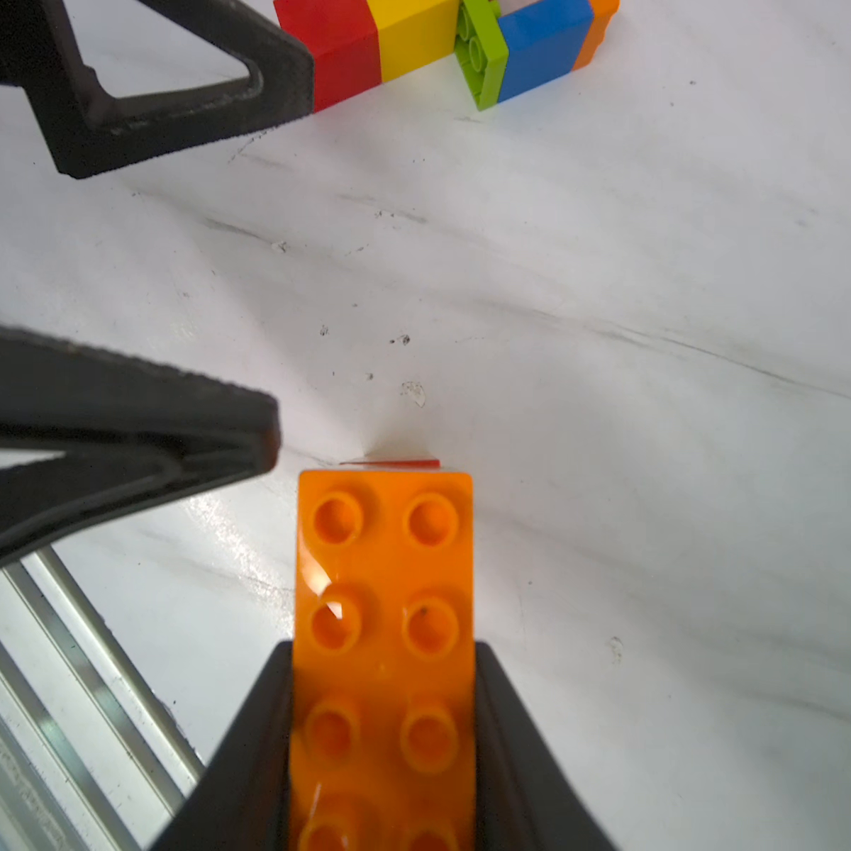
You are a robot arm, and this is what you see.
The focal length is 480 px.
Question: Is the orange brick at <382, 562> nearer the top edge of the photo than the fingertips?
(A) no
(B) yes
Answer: B

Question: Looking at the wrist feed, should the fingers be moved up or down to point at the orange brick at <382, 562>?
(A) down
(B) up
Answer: B

